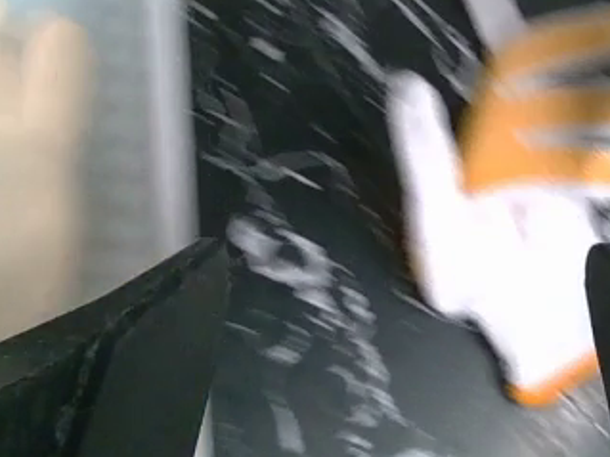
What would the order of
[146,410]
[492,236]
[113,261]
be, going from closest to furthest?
1. [146,410]
2. [113,261]
3. [492,236]

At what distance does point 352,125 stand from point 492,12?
0.101 meters

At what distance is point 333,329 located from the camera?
0.330m

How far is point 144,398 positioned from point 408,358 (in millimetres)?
233

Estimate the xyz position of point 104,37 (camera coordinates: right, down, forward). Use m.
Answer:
(-0.088, -0.085, 0.341)

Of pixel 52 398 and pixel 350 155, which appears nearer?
pixel 52 398

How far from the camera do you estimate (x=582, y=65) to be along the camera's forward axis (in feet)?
1.204

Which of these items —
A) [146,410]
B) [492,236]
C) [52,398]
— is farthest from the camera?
[492,236]

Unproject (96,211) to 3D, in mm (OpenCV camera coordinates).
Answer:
(-85, -8, 326)

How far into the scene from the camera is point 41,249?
0.286m

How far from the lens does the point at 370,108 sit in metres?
0.355

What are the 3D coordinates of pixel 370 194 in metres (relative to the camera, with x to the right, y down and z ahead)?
(0.030, -0.016, 0.346)

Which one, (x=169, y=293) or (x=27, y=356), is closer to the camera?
(x=27, y=356)

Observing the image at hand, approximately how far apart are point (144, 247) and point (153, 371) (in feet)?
0.704

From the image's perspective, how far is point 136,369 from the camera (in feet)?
0.354

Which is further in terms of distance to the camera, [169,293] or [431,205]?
[431,205]

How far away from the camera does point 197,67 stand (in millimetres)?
348

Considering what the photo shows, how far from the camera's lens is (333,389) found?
32.5 centimetres

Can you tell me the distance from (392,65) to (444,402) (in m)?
0.160

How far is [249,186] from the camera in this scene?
0.339 m

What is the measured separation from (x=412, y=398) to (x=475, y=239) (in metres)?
0.076

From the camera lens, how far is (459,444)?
1.072 ft

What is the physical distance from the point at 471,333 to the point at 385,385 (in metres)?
0.046
